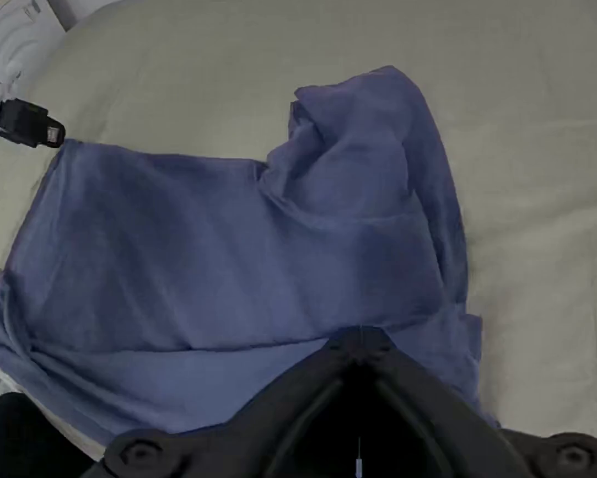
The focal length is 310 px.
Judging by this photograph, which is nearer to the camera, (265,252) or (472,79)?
(265,252)

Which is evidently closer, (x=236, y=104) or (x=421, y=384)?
(x=421, y=384)

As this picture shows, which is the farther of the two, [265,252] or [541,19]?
[541,19]

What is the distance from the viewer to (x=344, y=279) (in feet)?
0.66

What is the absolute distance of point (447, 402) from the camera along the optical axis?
6.3 centimetres

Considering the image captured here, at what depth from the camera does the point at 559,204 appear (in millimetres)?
204

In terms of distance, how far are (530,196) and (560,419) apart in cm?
18.8

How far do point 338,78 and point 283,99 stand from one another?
0.07m

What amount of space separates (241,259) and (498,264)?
19.7 cm

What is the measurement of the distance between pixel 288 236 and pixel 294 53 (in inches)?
11.17

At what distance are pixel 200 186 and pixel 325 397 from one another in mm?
228

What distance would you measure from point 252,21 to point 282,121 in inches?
11.07

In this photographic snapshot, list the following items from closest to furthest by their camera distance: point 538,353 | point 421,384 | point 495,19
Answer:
point 421,384
point 538,353
point 495,19

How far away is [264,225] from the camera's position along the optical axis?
0.23 m

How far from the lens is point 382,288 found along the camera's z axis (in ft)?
0.62

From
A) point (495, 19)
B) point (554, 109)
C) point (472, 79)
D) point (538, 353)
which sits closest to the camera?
point (538, 353)

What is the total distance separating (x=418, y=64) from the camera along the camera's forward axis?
0.31 metres

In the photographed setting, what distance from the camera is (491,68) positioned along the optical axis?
277mm

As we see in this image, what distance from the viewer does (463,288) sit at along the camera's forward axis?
19.9cm

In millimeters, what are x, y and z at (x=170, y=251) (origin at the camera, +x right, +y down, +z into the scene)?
(-108, 13, 254)

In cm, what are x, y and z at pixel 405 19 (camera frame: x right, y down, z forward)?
(14.3, -31.7, 35.6)

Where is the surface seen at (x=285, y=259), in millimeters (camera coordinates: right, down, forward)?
(-9, 15, 224)

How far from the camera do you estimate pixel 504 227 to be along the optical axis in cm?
21.4
